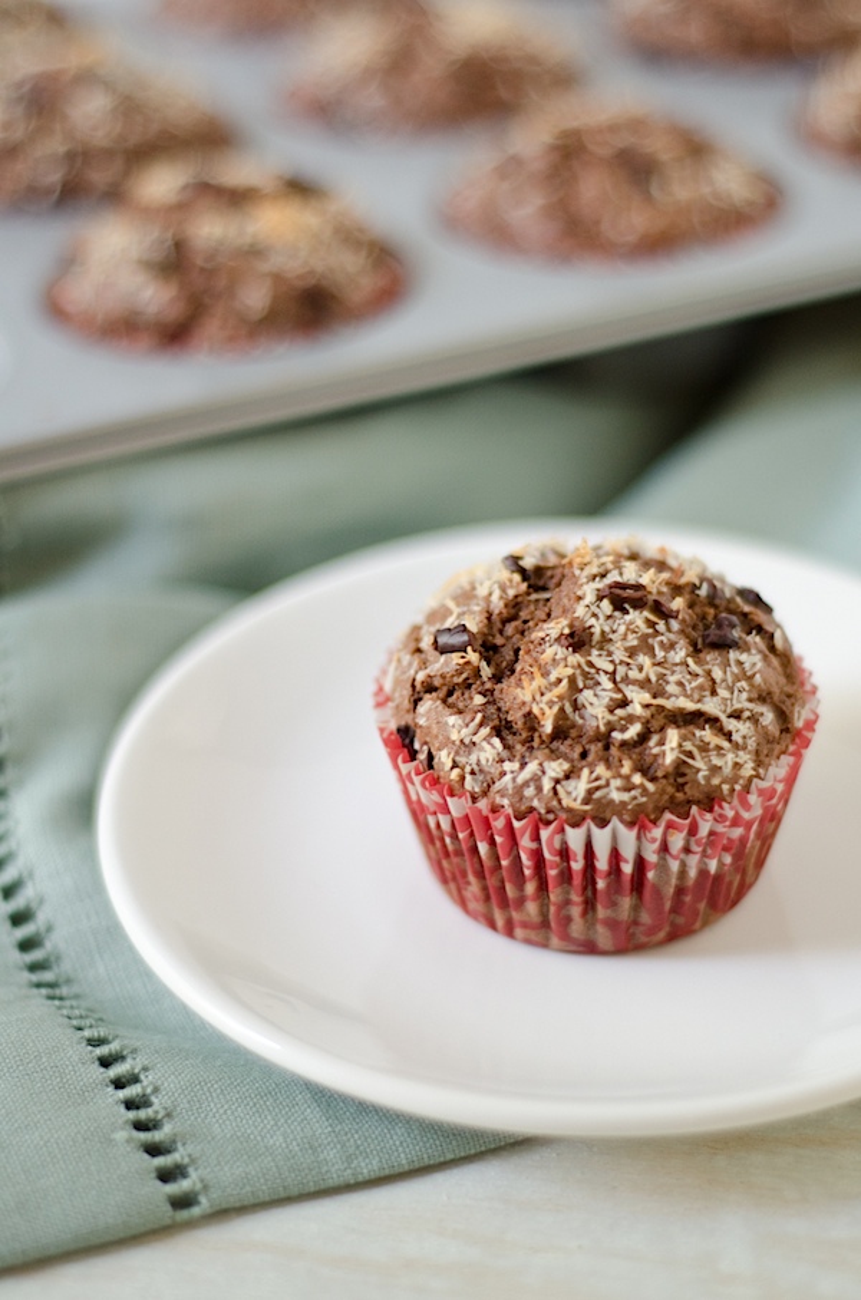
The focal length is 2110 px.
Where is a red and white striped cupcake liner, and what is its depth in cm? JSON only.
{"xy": [594, 855], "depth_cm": 34.4}
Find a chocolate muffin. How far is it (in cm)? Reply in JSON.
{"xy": [597, 743], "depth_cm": 33.8}
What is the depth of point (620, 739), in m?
0.337
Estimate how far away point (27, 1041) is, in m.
0.347
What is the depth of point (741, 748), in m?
0.341
